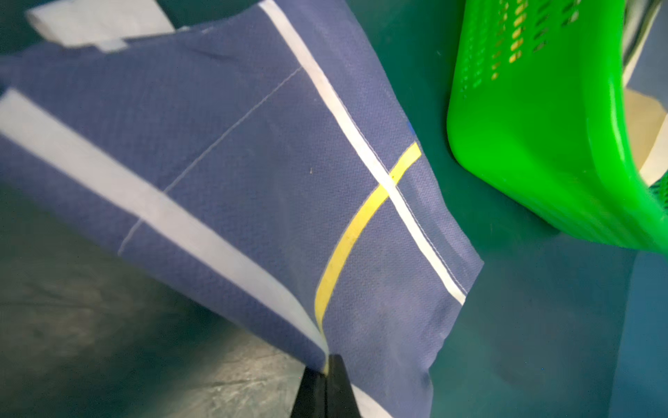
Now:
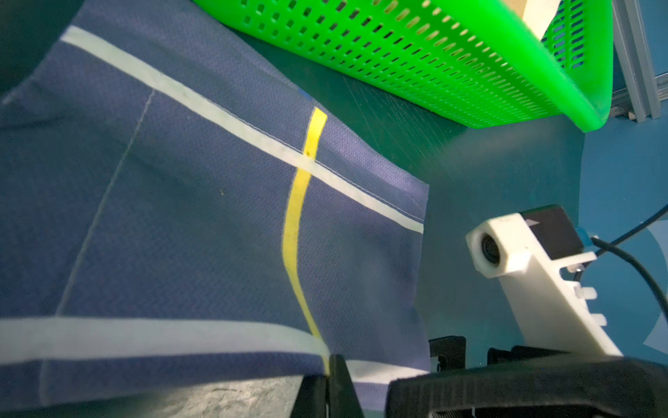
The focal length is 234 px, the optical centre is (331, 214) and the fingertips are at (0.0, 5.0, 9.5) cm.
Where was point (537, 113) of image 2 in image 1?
[633, 245]
